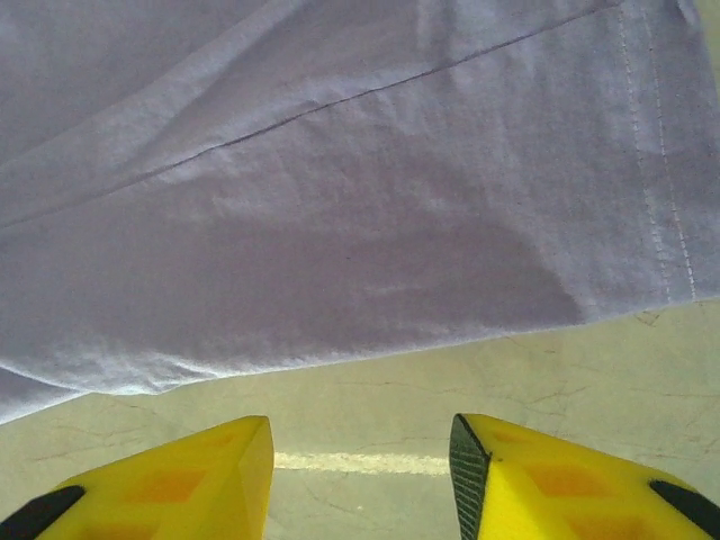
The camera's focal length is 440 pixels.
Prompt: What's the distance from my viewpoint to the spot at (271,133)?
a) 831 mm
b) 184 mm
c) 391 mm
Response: b

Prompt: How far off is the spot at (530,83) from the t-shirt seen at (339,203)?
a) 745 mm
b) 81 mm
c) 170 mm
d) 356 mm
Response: b

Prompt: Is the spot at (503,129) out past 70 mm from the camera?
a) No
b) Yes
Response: b

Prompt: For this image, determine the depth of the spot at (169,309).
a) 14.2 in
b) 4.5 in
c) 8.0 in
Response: c

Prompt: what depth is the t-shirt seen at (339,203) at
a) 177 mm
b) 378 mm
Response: a

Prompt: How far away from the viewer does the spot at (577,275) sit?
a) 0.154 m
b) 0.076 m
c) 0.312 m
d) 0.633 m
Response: a

